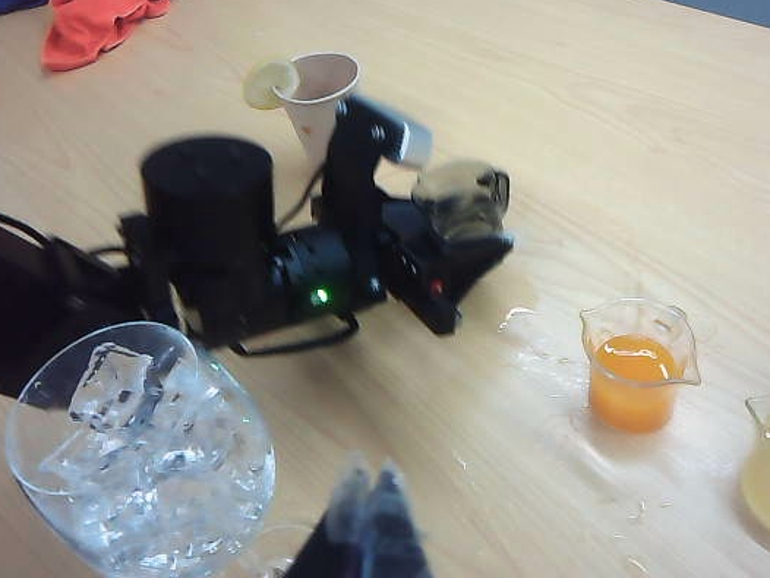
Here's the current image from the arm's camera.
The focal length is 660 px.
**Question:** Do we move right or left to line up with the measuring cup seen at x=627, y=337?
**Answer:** With respect to the fingers, the measuring cup seen at x=627, y=337 is located on the right.

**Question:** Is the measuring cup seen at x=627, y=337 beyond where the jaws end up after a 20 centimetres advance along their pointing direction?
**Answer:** Yes.

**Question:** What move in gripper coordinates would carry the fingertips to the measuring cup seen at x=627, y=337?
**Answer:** In the gripper's own frame, the offset from the fingertips to the measuring cup seen at x=627, y=337 is 11.8 centimetres right, 18.4 centimetres down and 24.5 centimetres forward.

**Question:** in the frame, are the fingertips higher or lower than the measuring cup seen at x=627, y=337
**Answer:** The fingertips are lower in the frame.

